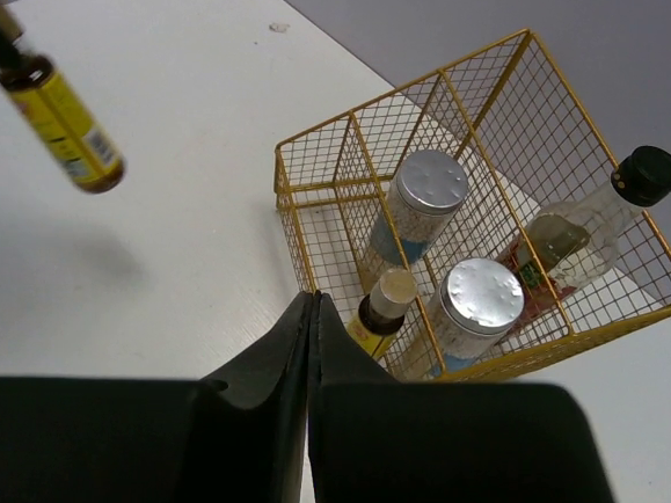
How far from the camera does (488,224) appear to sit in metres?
0.581

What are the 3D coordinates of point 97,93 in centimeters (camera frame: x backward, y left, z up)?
(-59.5, 31.5, 20.9)

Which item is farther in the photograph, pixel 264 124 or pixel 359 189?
pixel 264 124

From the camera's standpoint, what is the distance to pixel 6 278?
0.467 metres

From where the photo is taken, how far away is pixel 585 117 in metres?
0.348

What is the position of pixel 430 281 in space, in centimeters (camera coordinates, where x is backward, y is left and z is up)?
(-52.9, -11.0, -3.4)

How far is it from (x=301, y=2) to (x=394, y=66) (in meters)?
0.195

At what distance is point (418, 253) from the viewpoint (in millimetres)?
427

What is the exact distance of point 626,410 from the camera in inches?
19.27

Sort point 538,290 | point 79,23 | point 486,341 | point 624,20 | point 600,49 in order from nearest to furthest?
point 486,341, point 538,290, point 624,20, point 600,49, point 79,23

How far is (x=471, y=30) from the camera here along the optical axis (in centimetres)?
53.4

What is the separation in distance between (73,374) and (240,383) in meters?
0.438

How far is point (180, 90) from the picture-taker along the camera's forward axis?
24.24 inches

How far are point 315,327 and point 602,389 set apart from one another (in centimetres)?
50.5

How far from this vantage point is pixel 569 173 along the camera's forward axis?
21.62 inches

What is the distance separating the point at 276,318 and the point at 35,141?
0.372 metres

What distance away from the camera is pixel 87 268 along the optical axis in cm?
48.4

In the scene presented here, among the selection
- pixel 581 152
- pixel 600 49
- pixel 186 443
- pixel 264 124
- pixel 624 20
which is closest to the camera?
pixel 186 443

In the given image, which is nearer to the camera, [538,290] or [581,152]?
[538,290]

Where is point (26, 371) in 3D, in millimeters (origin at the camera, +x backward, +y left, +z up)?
(-428, 297, -115)

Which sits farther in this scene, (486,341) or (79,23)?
(79,23)

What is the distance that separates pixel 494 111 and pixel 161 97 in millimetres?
438

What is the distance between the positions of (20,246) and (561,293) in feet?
1.748
